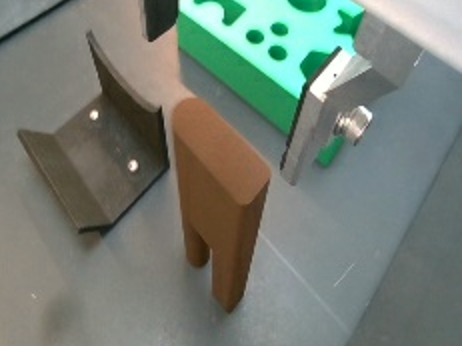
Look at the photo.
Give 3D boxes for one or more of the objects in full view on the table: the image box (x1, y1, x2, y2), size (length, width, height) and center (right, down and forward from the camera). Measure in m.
brown wooden block: [172, 98, 270, 312]; [0.063, 0.026, 0.151]; [-0.012, 0.027, 0.233] m
black metal bracket: [18, 32, 170, 232]; [0.117, 0.103, 0.060]; [-0.142, -0.029, 0.310] m

